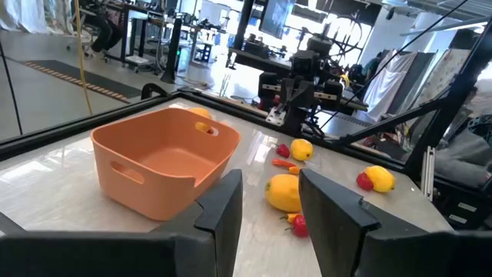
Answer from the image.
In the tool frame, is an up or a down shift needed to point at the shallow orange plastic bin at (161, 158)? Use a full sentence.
For pointing at the shallow orange plastic bin at (161, 158), the required vertical shift in the gripper's frame is down.
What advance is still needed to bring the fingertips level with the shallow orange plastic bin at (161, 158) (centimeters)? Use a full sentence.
The fingertips would come level with the shallow orange plastic bin at (161, 158) after a forward move of 29.6 cm.
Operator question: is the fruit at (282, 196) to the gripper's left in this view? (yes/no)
no
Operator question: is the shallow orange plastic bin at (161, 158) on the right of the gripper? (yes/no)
no
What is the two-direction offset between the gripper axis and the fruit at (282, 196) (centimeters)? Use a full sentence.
The alignment correction needed for the fruit at (282, 196) in gripper coordinates is 4.1 cm to the right and 15.1 cm down.
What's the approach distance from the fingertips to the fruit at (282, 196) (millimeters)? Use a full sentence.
The approach-axis offset between the TCP and the fruit at (282, 196) is 226 mm.
